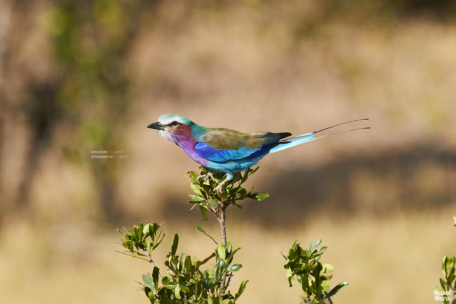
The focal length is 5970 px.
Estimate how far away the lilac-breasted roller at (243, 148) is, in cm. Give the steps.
Endpoints: (148, 124), (303, 143)
True size ~ 21.4 cm
Size in pixels = sqrt((303 - 148)**2 + (143 - 124)**2) = 156 px
Depth = focal length * true size / size in pixels = 5970 * 21.4 / 156 = 819.0 cm
